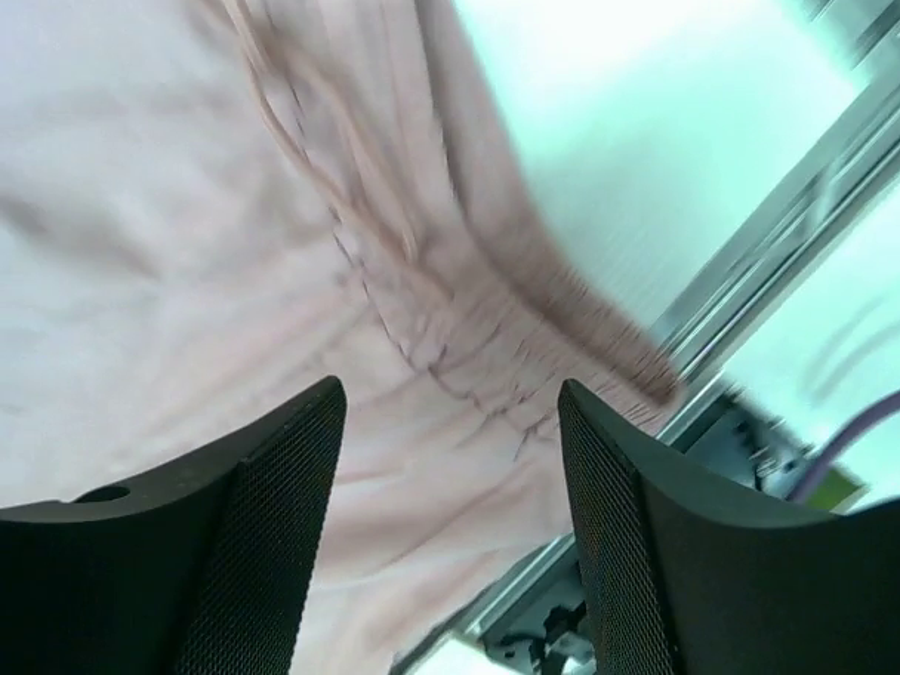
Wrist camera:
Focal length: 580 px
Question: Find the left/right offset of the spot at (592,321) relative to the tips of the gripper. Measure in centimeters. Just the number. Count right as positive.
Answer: 5.9

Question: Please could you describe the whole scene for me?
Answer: A pale pink, wrinkled piece of fabric with a thin tan cord fills much of the view, lying on a light surface with a greenish tint. Two dark, textured gripper jaws reach in from the bottom corners. On the right are a metallic-looking edge, part of a purple cable and some blurry dark items in the background.

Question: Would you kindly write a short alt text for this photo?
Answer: A robot gripper's two dark jaws hover over a pale pink garment with a drawstring, lying on a light surface.

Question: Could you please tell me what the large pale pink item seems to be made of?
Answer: Soft, thin fabric

